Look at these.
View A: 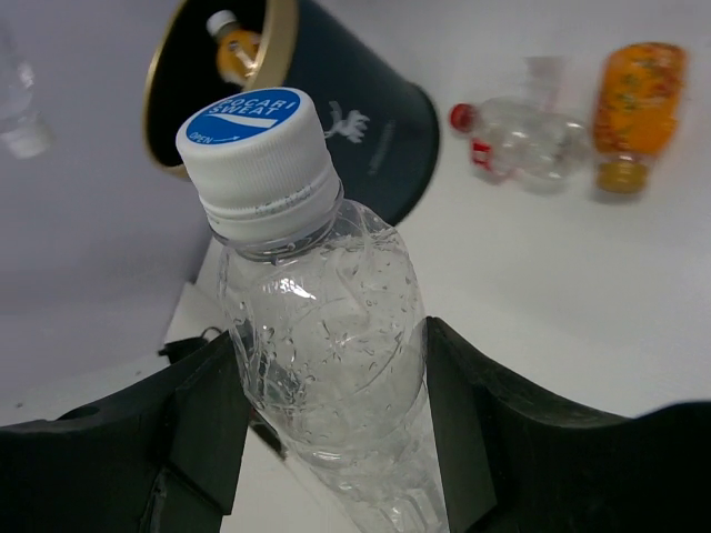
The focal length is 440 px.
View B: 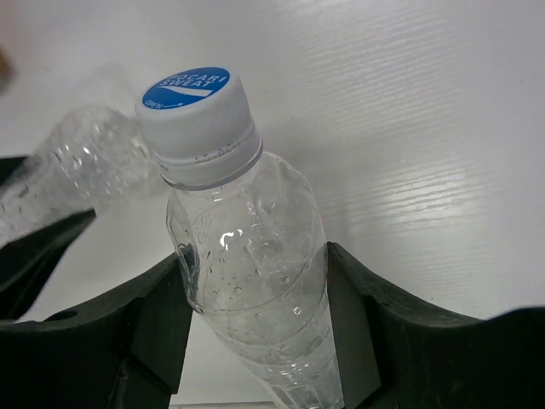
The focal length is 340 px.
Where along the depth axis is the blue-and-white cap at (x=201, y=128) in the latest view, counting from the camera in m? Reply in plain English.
That's 0.098 m.
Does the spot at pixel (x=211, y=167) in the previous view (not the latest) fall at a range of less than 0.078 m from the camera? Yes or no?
No.
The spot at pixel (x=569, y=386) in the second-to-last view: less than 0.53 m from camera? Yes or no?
Yes.
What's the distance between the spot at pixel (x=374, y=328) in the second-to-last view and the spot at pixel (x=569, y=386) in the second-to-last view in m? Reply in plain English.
roughly 0.339 m
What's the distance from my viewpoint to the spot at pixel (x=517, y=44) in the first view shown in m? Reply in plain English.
Close to 0.495 m.
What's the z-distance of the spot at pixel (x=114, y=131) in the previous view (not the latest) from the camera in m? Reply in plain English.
Somewhere near 0.681 m.
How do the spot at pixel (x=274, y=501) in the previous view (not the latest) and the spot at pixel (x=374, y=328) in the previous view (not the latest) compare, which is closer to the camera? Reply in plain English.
Looks like the spot at pixel (x=374, y=328) in the previous view (not the latest).
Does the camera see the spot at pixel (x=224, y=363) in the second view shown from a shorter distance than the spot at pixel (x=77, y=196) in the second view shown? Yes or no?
No.
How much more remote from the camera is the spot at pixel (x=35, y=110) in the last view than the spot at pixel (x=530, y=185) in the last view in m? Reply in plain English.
by 0.044 m
